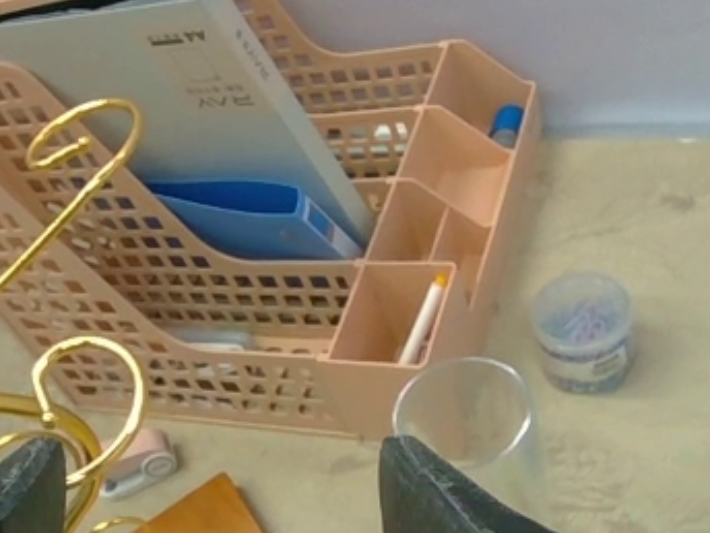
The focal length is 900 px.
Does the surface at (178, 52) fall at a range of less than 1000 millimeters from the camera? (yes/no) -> Yes.
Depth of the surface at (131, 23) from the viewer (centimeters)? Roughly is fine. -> Around 49 centimeters.
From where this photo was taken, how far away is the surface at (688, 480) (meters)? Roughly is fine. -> That's 0.53 meters.
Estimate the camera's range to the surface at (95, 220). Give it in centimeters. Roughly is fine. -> Around 65 centimeters.
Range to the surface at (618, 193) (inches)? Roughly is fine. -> About 28 inches from the camera.
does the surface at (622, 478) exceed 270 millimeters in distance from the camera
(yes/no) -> Yes.
